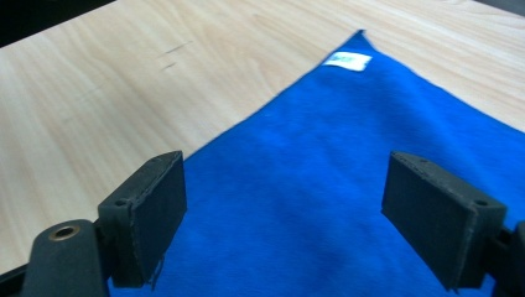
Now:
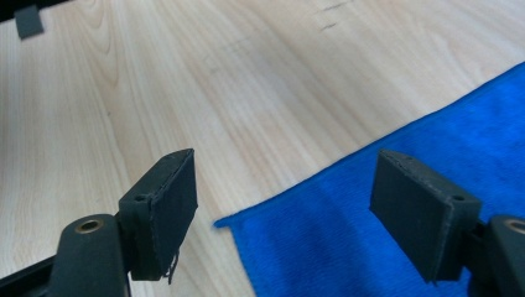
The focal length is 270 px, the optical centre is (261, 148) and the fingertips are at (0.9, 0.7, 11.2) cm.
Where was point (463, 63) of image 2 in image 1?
[269, 79]
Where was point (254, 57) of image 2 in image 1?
[103, 103]
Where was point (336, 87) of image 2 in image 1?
[169, 115]
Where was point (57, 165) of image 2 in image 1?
out of view
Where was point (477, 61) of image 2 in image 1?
[279, 75]
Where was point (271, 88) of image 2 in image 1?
[115, 126]
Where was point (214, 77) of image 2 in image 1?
[67, 126]
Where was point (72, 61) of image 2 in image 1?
out of view
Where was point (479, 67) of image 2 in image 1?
[280, 80]
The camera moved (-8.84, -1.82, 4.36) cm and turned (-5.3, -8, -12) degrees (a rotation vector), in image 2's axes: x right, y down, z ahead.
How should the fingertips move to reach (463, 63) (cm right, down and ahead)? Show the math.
Match in image 1: (269, 79)
Lens distortion: small
Without the rotation = (269, 79) rotated by (5.3, 8, 12) degrees = (325, 58)
Shift in x = 325 − 463 = -138 px
Pixels from centre = 325 − 261 = 64 px
Depth = (focal length × move right − pixels from centre × move ahead) / shift = (270 × (-8.84) − 64 × 4.36) / (-138) = (-2386.8 − 279.04) / (-138) = -2665.84 / (-138) = 19.3 cm
Right of the camera ≈ 14.6 cm
Down from the camera ≈ -6.1 cm
Offset = (right, down, depth) − fingertips = (14.6, -6.1, 19.3) − (0.9, 0.7, 11.2) = (13.7, -6.8, 8.1) cm
Between the fingers? no
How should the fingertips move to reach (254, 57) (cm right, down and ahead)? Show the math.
Match in image 1: (103, 103)
Lens distortion: small
Without the rotation = (103, 103) rotated by (5.3, 8, 12) degrees = (161, 54)
Shift in x = 161 − 254 = -93 px
Pixels from centre = 161 − 261 = -100 px
Depth = (focal length × move right − pixels from centre × move ahead) / shift = (270 × (-8.84) − (-100) × 4.36) / (-93) = (-2386.8 − (-436)) / (-93) = -1950.8 / (-93) = 21.0 cm
Right of the camera = (x − centre x) × depth / focal length = (254 − 261) × 21.0 / 270 = -0.5 cm
Down from the camera = (y − centre y) × depth / focal length = (57 − 148) × 21.0 / 270 = -7.1 cm
Offset = (right, down, depth) − fingertips = (-0.5, -7.1, 21.0) − (0.9, 0.7, 11.2) = (-1.4, -7.8, 9.8) cm
Between the fingers? no
